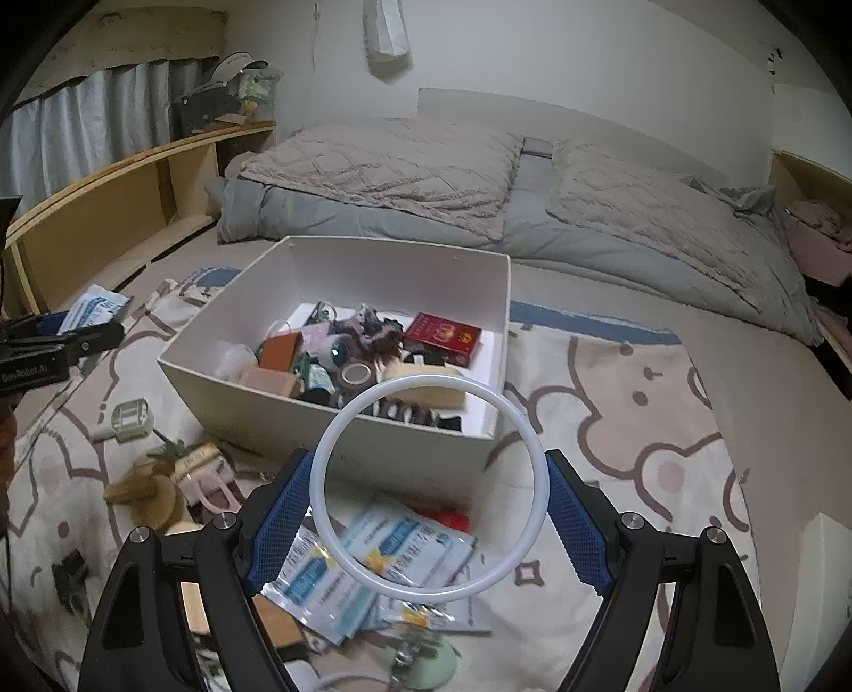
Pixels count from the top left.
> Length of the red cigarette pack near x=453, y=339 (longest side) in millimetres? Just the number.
87
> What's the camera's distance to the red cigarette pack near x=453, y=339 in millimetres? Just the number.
399
